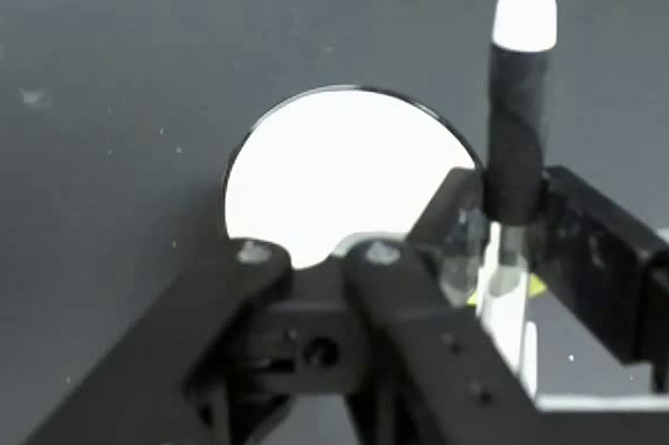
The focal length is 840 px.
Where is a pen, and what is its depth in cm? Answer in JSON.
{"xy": [524, 20], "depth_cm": 14.4}
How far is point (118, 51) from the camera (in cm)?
40.8
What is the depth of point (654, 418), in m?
0.09
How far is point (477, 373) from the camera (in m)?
0.09
